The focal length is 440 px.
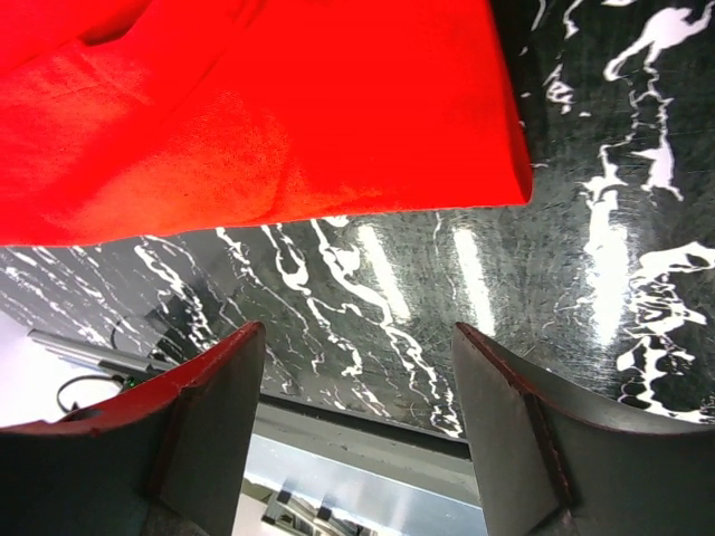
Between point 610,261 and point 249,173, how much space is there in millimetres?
143

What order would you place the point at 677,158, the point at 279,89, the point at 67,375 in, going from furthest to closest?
the point at 67,375 → the point at 279,89 → the point at 677,158

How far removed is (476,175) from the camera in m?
0.14

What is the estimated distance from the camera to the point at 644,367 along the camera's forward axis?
19.6 cm

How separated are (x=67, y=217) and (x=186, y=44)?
0.632 feet

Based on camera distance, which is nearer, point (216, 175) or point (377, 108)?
point (377, 108)

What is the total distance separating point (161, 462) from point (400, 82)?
115mm

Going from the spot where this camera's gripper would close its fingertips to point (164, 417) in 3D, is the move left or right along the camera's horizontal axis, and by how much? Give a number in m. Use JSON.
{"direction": "left", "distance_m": 0.032}

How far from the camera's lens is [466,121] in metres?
0.13

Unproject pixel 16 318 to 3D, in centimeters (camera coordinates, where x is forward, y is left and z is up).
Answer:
(68.2, 54.5, -7.3)

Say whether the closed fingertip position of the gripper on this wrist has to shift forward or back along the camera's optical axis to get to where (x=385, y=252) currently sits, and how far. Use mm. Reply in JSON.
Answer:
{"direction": "forward", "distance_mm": 57}

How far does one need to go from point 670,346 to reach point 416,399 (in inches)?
6.91

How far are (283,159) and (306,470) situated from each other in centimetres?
60.9

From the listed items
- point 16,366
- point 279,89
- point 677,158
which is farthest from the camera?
point 16,366

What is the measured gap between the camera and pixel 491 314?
8.28 inches

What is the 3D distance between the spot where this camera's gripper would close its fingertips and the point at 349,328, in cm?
12.9

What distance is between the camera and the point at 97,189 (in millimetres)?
232

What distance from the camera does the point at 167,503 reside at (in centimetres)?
7.5

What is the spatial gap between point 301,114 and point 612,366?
17.9 centimetres

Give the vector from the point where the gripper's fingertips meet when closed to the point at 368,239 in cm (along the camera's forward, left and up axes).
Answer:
(5.5, -0.5, 3.5)

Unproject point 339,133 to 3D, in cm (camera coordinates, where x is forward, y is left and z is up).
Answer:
(15.2, 0.8, 4.8)

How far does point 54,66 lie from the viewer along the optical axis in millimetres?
178

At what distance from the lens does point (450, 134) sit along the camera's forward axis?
135 mm

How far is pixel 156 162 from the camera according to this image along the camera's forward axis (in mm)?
191

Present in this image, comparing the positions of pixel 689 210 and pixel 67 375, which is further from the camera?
pixel 67 375

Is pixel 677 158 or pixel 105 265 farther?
pixel 105 265

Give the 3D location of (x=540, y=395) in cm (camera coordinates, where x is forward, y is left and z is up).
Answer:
(8.4, -3.4, -2.4)
